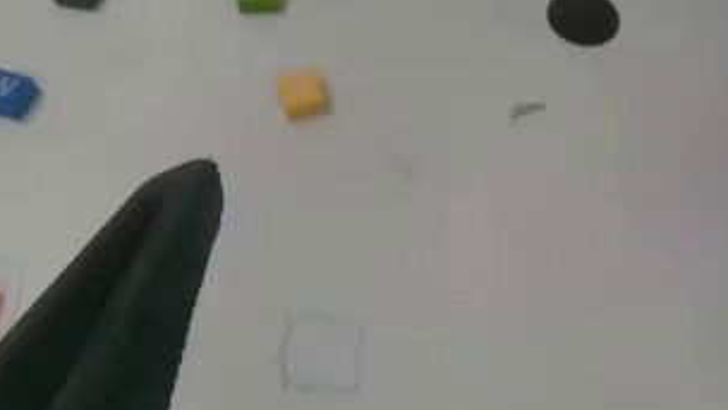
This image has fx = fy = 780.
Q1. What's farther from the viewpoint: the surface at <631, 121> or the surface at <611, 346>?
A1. The surface at <631, 121>.

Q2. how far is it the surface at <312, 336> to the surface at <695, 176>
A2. About 29.8 centimetres.

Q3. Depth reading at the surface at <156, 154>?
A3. About 56.6 centimetres.

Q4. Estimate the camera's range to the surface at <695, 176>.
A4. About 54.9 centimetres.

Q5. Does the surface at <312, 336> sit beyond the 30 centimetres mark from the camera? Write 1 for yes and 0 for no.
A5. 1

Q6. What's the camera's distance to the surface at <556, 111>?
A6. About 57.7 centimetres.

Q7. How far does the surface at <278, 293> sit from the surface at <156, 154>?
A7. About 13.9 centimetres.

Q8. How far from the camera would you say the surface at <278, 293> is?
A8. About 51.6 centimetres.

